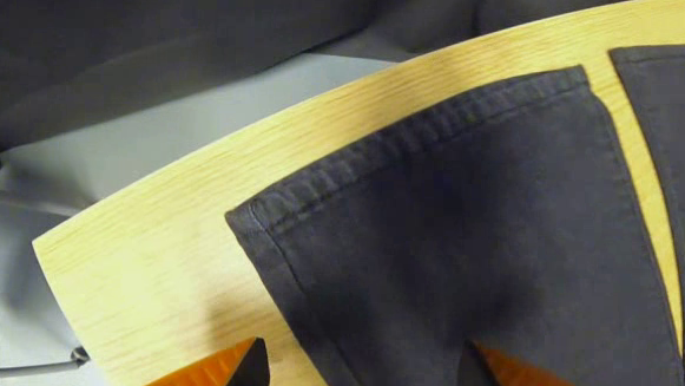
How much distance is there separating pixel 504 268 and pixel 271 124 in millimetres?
136

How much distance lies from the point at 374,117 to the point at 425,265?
0.266 ft

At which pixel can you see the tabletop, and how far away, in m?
[144, 285], 0.156 m

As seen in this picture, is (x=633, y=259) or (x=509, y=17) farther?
(x=509, y=17)

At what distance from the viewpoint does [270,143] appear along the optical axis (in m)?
0.166

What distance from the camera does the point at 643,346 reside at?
17.3cm

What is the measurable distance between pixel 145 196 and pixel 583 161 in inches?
8.91

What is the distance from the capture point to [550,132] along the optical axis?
6.96 inches

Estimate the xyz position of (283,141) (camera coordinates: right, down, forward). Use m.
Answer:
(-0.027, -0.026, 0.167)

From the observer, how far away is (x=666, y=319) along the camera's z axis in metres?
0.177

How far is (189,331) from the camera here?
0.158m

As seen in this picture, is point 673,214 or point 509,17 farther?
point 509,17

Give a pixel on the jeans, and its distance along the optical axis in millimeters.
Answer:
(509, 236), 172 millimeters

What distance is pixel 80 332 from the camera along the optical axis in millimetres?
150

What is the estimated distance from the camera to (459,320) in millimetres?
168

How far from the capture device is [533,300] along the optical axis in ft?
0.561

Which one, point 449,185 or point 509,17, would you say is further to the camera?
point 509,17

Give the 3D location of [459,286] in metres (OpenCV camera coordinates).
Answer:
(0.055, 0.051, 0.169)

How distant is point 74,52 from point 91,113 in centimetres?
25.6
